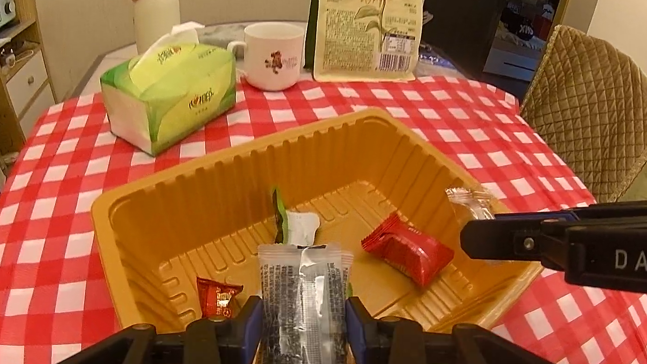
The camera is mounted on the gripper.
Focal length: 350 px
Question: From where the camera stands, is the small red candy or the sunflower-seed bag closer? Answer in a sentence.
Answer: The small red candy is in front.

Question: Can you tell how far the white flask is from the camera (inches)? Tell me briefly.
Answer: 14.2 inches from the camera.

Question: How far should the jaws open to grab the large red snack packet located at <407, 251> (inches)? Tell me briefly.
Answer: Just about 1.4 inches.

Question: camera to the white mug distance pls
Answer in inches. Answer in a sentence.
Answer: It's roughly 16.4 inches from the lens.

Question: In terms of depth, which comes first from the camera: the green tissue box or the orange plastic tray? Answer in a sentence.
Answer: The orange plastic tray is nearer.

